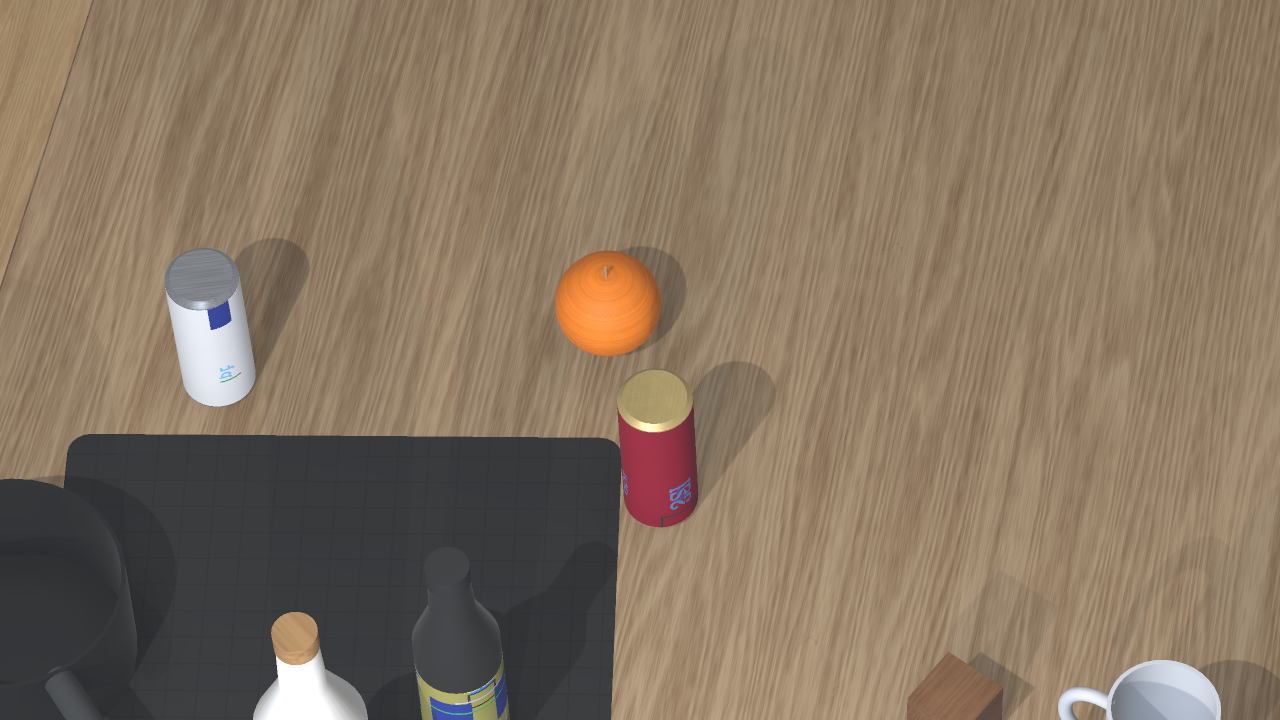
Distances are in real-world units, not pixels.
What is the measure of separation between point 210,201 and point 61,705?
49.9 cm

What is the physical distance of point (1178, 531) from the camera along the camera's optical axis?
395.0 cm

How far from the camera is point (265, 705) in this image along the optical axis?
3.65 meters

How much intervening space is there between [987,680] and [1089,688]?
0.269ft

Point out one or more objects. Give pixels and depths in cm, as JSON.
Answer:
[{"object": "can", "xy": [210, 327], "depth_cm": 394.9}]

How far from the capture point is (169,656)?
154.48 inches

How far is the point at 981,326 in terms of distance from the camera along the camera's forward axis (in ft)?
13.30

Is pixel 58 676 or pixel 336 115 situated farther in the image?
pixel 336 115

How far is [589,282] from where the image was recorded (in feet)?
13.13

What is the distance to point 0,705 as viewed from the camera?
3824 mm

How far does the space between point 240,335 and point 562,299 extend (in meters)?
0.23

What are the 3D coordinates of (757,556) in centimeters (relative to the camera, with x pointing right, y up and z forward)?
(8.3, -13.9, 395.2)

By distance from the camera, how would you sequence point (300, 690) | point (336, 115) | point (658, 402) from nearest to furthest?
1. point (300, 690)
2. point (658, 402)
3. point (336, 115)

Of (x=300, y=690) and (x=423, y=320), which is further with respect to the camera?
(x=423, y=320)

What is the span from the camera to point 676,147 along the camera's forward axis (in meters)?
4.15

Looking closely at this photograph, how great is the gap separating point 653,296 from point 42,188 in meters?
0.48

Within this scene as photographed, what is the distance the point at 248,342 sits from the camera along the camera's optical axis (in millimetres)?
4004

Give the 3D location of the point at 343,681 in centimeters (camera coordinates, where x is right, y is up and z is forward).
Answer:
(-19.5, -21.2, 366.9)
